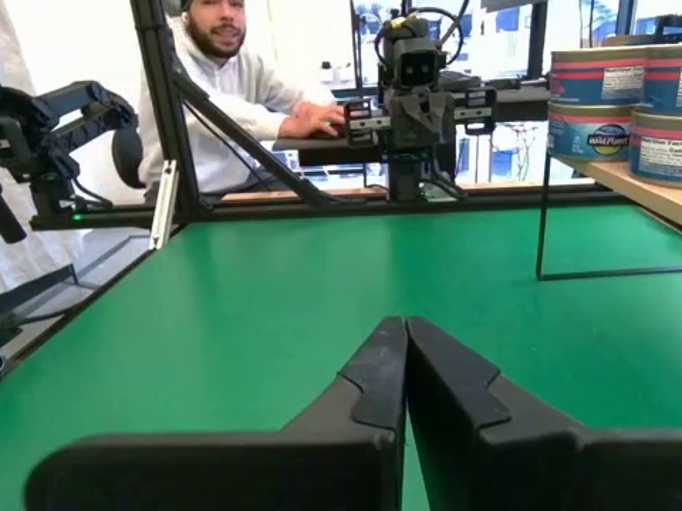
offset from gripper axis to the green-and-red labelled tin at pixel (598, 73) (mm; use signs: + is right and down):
173, -65
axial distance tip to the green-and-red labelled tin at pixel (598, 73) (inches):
11.5
